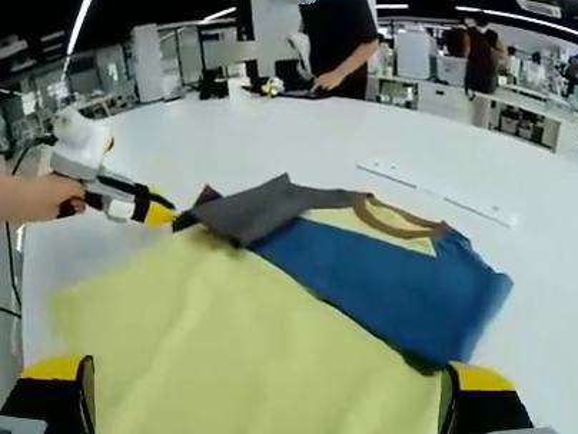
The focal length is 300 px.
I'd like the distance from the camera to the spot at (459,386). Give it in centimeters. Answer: 7.7 centimeters.
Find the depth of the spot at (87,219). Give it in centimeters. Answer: 43.2 centimeters.
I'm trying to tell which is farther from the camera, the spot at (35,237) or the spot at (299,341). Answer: The spot at (35,237).
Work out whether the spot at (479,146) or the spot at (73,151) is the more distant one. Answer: The spot at (479,146).
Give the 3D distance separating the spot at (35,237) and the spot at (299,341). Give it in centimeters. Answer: 49.7 centimeters.
